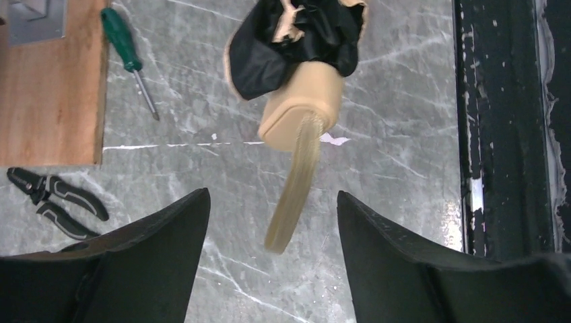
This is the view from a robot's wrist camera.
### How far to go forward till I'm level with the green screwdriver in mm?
Approx. 269 mm.

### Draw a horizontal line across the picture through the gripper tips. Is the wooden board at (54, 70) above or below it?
Above.

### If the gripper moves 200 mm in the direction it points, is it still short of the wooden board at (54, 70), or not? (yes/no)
Yes.

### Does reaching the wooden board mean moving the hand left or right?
Left.

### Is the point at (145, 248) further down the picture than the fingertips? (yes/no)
Yes.

